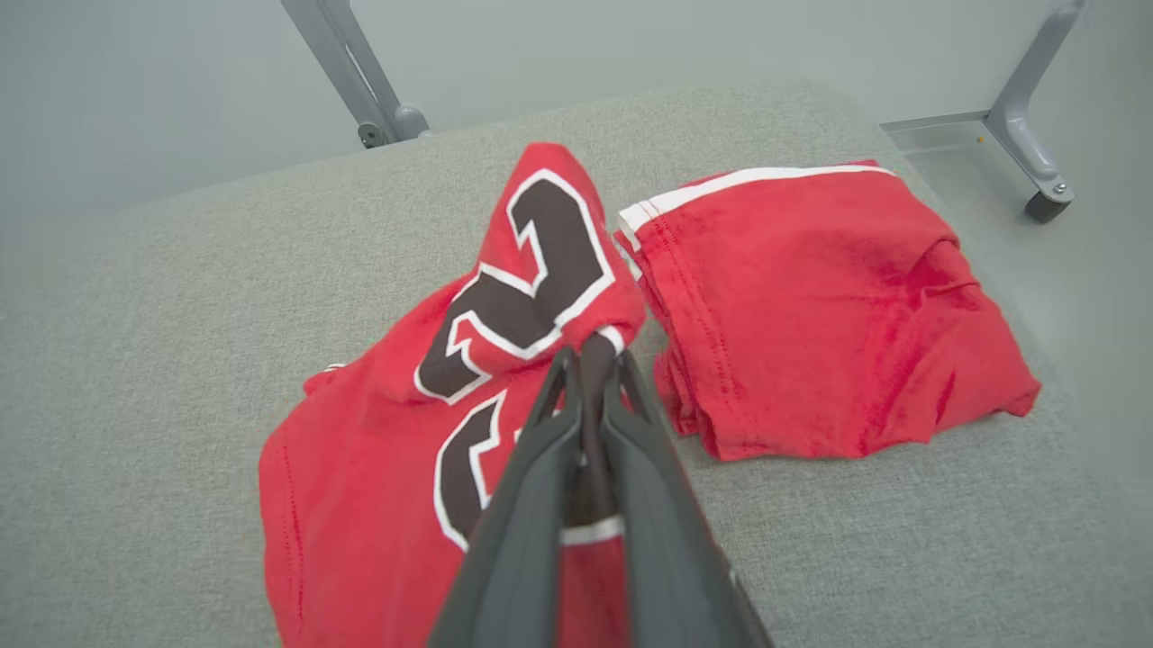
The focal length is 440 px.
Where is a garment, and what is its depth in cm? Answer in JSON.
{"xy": [842, 352], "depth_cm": 20.1}
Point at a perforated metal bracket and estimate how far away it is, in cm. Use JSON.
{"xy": [390, 122], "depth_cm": 68.3}
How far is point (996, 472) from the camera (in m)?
0.19
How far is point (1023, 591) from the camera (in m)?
0.17
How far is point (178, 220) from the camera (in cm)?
38.5
